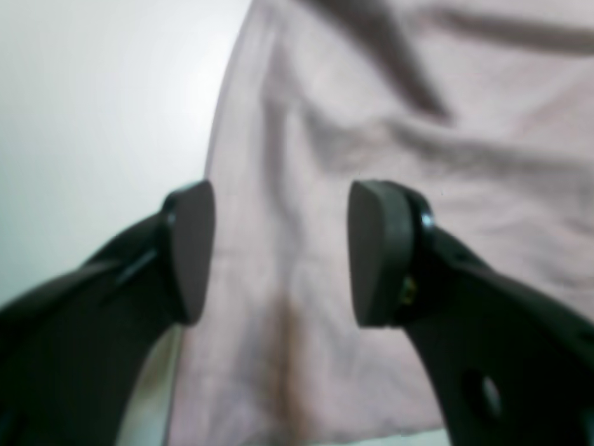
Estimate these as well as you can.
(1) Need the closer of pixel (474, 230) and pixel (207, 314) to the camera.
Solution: pixel (207, 314)
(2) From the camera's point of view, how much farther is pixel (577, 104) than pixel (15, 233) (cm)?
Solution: 11.5
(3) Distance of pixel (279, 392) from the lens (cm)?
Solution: 17.1
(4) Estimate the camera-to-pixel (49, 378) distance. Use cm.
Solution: 5.6
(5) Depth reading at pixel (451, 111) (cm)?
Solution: 22.9
